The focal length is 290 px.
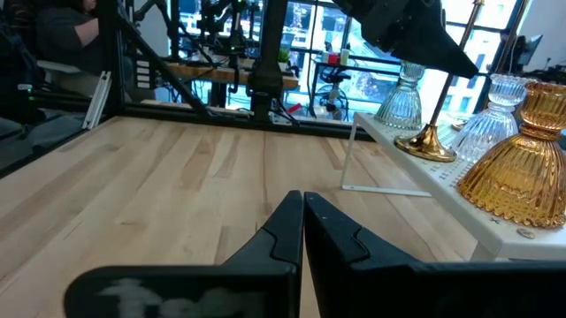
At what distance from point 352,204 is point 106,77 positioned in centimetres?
62.8

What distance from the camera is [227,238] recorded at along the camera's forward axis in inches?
13.91

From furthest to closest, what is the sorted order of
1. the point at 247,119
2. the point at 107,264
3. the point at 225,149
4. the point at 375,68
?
the point at 375,68 → the point at 247,119 → the point at 225,149 → the point at 107,264

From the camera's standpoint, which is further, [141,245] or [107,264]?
[141,245]

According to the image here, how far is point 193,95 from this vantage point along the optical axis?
71.5 cm

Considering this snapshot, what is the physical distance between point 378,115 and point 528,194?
251 millimetres

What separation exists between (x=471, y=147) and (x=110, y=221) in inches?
16.94

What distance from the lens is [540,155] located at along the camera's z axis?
0.197 metres

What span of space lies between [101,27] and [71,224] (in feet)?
1.642

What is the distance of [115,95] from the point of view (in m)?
0.704

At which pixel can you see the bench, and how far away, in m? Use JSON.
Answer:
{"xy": [160, 177], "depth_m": 0.467}

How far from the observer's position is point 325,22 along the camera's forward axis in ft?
11.946

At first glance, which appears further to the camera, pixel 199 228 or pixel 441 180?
pixel 199 228

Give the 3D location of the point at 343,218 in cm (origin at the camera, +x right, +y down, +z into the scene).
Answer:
(1.7, 1.8, 8.0)

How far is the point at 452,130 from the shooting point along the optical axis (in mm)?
430

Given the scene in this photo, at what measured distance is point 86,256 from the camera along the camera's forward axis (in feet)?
0.978

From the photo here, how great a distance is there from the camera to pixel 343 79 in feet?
12.531

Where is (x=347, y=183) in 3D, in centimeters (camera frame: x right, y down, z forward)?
(12.1, 5.1, 52.9)
